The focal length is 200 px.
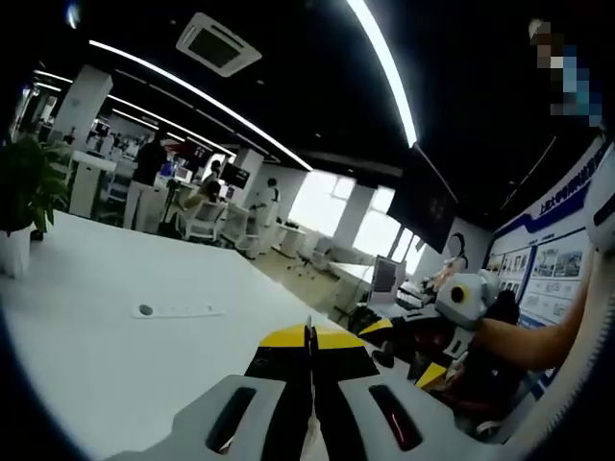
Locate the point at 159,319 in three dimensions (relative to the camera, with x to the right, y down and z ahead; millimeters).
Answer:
(-384, 225, 374)

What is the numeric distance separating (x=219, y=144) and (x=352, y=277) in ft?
19.469

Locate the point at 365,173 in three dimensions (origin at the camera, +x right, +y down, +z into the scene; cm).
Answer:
(135.5, -142.8, 479.4)

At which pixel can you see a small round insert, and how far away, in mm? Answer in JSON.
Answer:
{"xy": [146, 310], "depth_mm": 367}

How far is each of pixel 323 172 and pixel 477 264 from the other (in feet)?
15.816

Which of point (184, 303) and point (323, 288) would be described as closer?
point (184, 303)

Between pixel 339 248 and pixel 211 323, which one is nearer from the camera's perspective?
pixel 211 323

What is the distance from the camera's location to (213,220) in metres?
2.569

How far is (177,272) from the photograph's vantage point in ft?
2.115

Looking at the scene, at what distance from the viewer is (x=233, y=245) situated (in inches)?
120.86

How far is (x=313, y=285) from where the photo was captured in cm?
387.2

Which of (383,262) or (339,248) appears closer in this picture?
(383,262)

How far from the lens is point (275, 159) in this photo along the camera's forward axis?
635.8 centimetres

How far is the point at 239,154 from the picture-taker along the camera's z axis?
19.719ft

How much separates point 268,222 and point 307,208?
6.812 ft

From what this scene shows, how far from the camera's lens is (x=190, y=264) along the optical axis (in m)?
0.763

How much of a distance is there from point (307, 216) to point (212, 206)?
3.414 m

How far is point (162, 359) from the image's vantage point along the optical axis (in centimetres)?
26.9
